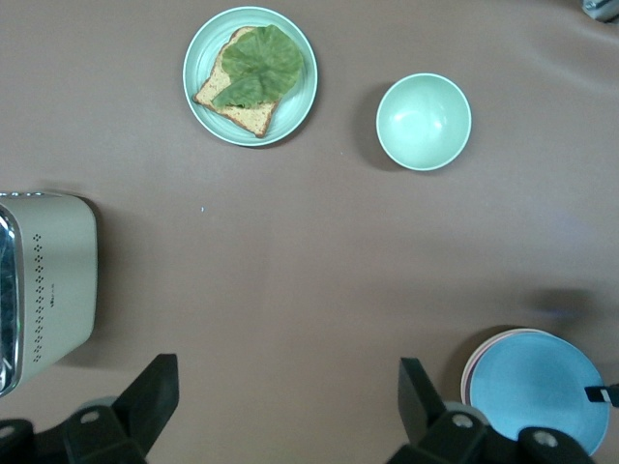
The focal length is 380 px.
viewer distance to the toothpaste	toothpaste not visible
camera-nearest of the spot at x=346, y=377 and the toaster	the toaster
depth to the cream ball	not in frame
